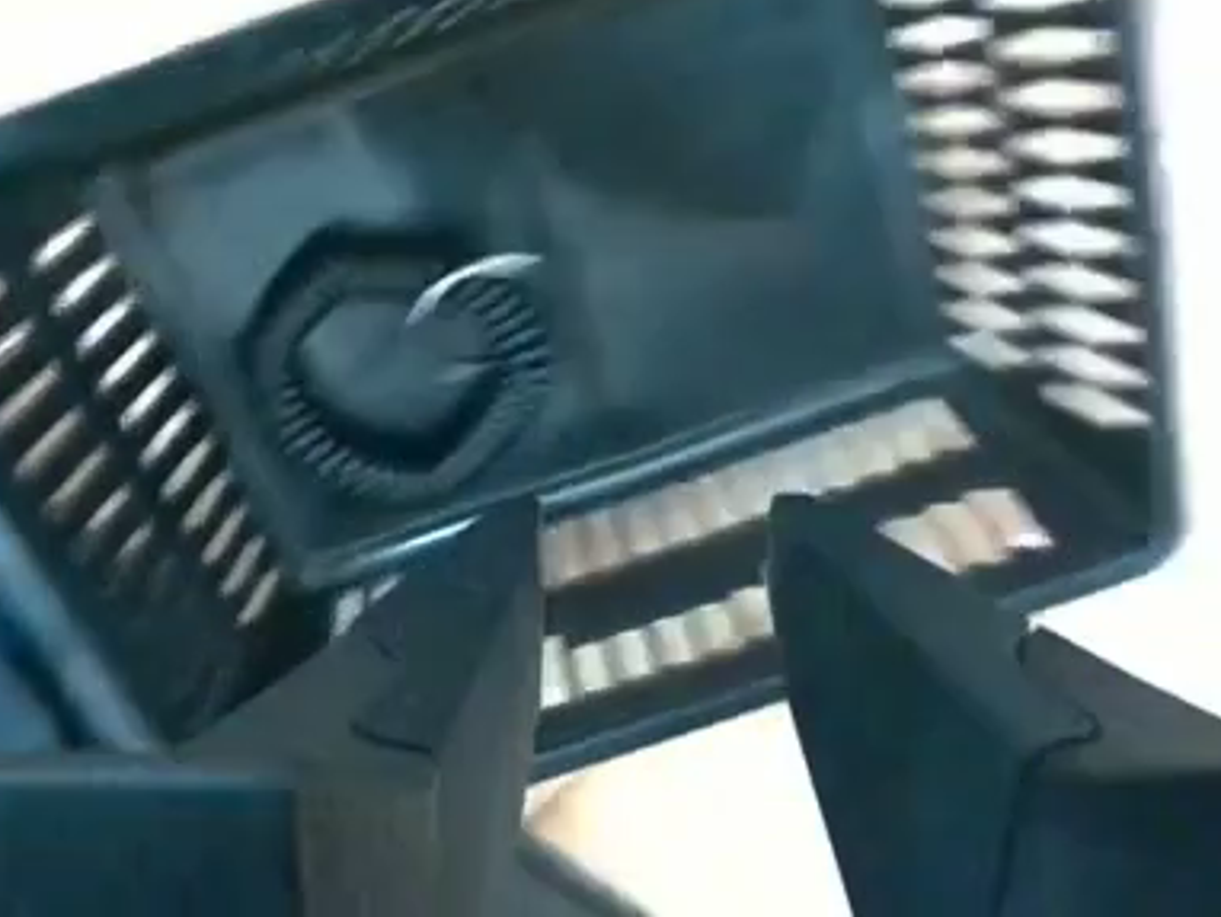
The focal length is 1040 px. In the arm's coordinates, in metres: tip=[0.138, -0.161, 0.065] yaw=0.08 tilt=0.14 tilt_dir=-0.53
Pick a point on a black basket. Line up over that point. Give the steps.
Black basket: pixel (720, 135)
Where the gripper would land: (578, 281)
Gap right in the picture ≈ 0.024 m
Gap up in the picture ≈ 0.024 m
Picture right, in the arm's axes = (cos(yaw), sin(yaw)) = (cos(0.08), sin(0.08)) = (0.997, 0.080)
Picture up, in the arm's axes = (-sin(yaw), cos(yaw)) = (-0.080, 0.997)
Move = gap right × picture right + gap up × picture up = 0.024 × (0.997, 0.080) + 0.024 × (-0.080, 0.997) = (0.022, 0.026) m
Goal = tip + move = (0.138, -0.161) + (0.022, 0.026) = (0.160, -0.135) m
Length of the move = √(0.022² + 0.026²) = 0.034 m
Already lined up (within 0.02 m)? 0.034 ≥ 0.02, so no
